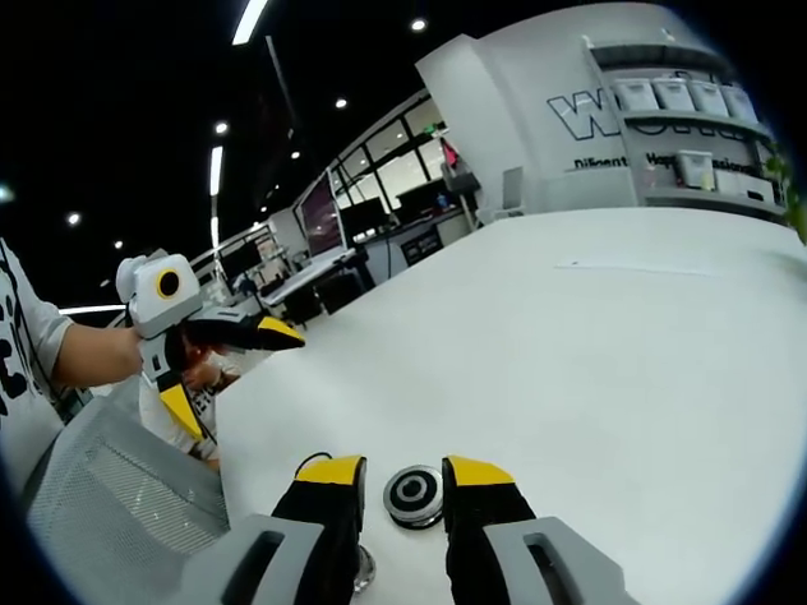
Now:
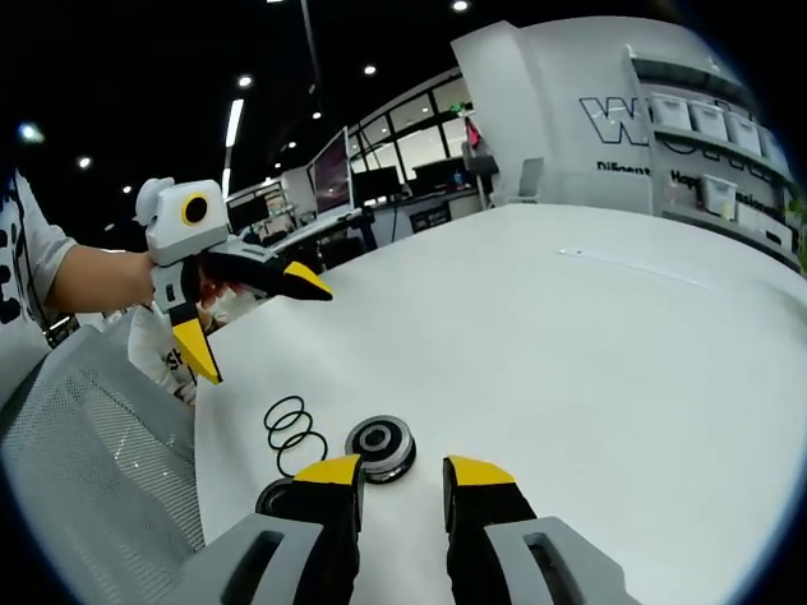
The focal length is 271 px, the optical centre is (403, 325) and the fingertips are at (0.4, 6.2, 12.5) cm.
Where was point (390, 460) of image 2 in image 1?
[427, 509]
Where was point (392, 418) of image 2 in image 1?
[425, 467]
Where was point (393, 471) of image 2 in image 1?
[431, 517]
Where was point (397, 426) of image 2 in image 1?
[431, 476]
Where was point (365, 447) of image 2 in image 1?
[403, 498]
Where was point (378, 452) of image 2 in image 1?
[415, 502]
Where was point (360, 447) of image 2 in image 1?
[398, 498]
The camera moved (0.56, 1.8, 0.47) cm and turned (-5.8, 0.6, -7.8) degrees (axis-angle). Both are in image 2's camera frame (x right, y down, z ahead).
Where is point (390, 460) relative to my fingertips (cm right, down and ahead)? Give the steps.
Match in image 1: (427, 509)
Lens distortion: too large to triangulate
Depth by eye ≈ 13.8 cm
Right of the camera ≈ -0.7 cm
Down from the camera ≈ 7.5 cm
From the fingertips = (right, down, depth) - fingertips = (-0.7, 7.5, 13.8) - (0.4, 6.2, 12.5) = (-1.1, 1.3, 1.3) cm
Is that point where the fingertips would close? maybe
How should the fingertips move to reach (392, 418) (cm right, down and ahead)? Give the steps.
Match in image 1: (425, 467)
Lens distortion: too large to triangulate
Depth by eye ≈ 16.5 cm
Right of the camera ≈ -0.7 cm
Down from the camera ≈ 5.9 cm
From the fingertips = (right, down, depth) - fingertips = (-0.7, 5.9, 16.5) - (0.4, 6.2, 12.5) = (-1.1, -0.3, 4.0) cm
Is that point where the fingertips would close? no
